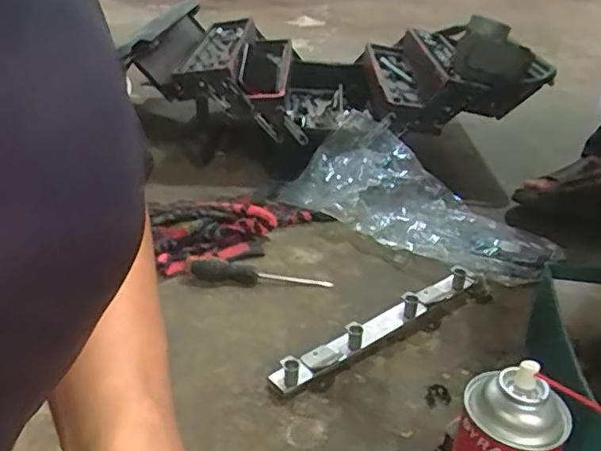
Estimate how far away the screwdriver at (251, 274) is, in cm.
78.8
